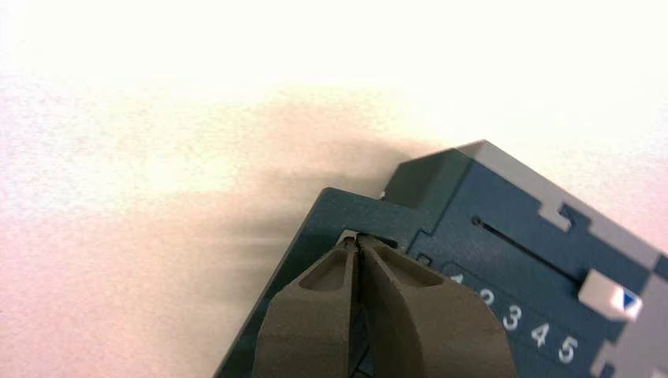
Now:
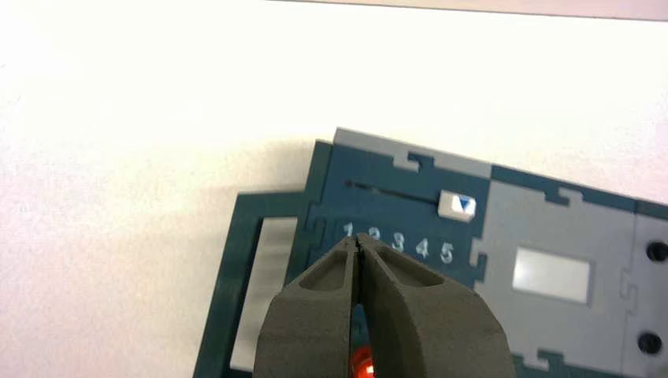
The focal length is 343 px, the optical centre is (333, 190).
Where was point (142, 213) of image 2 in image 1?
[108, 200]
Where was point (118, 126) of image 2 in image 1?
[78, 85]
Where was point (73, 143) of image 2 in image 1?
[17, 105]
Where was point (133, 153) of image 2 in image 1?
[98, 122]
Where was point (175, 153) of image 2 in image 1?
[152, 126]
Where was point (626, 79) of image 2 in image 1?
out of view
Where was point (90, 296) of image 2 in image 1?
[40, 302]
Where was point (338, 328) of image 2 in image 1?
on the gripper
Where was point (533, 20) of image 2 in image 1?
out of view
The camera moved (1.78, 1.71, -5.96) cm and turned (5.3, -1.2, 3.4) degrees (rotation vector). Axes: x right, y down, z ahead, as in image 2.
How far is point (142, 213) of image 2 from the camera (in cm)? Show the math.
Match in image 1: (108, 200)
Lens distortion: small
Corrected for the turn = (108, 200) rotated by (-5.3, 1.2, -3.4) degrees = (118, 245)
Disparity in y = 245 - 213 = 32 px
Pixels from centre = 245 - 190 = 55 px
Depth = (focal length * move down - pixels from centre * move ahead) / disparity = (343 * 1.71 - 55 * (-5.96)) / 32 = (586.53 - (-327.8)) / 32 = 914.33 / 32 = 28.6 cm
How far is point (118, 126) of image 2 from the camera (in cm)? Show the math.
Match in image 1: (78, 85)
Lens distortion: small
Corrected for the turn = (78, 85) rotated by (-5.3, 1.2, -3.4) degrees = (90, 135)
Disparity in x = 90 - 118 = -28 px
Pixels from centre = 90 - 333 = -243 px
Depth = (focal length * move right - pixels from centre * move ahead) / disparity = (343 * 1.78 - (-243) * (-5.96)) / (-28) = (610.54 - 1448.28) / (-28) = -837.74 / (-28) = 29.9 cm
